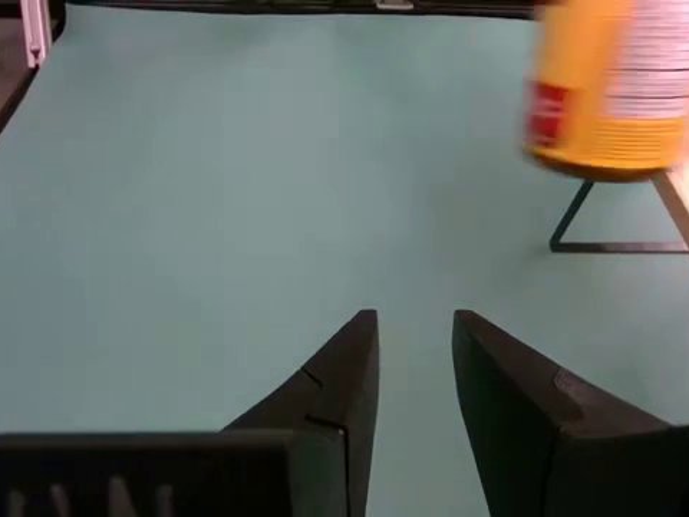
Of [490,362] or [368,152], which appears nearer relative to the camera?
[490,362]

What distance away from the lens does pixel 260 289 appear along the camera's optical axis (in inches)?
15.19

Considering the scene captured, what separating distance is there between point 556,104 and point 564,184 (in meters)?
0.29

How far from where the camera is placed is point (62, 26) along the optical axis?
62.7 centimetres

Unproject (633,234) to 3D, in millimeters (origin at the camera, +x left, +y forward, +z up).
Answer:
(-271, 417, 22)

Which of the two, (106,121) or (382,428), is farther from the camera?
(106,121)

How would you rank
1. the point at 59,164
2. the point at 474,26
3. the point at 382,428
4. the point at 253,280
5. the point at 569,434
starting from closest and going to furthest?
the point at 569,434 → the point at 382,428 → the point at 253,280 → the point at 59,164 → the point at 474,26

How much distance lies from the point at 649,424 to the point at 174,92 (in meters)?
0.58

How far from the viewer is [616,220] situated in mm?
427

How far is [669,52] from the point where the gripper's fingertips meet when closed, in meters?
0.17

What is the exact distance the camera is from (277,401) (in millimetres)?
66

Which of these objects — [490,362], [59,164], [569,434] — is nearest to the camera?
[569,434]

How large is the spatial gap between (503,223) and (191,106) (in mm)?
358

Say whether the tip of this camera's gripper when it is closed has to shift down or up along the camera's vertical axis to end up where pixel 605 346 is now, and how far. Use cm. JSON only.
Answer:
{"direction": "down", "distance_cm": 5.0}

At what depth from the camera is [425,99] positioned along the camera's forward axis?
542 millimetres

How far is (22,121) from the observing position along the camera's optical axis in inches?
20.12

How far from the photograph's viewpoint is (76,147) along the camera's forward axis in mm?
489

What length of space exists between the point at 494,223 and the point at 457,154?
0.327ft

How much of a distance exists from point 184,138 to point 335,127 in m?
0.16

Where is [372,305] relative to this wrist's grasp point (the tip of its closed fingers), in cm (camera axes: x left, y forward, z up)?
(-0.4, 26.7, -1.9)

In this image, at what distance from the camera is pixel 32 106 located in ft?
1.73

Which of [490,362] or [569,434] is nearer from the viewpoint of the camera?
[569,434]

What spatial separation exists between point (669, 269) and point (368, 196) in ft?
0.92

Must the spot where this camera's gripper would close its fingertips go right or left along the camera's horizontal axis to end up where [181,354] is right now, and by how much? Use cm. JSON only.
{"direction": "left", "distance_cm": 13.7}

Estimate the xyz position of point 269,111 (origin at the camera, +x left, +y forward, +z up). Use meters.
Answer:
(0.082, 0.527, 0.163)

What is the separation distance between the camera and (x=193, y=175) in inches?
18.29

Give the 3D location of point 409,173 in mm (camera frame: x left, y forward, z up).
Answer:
(-66, 469, 86)
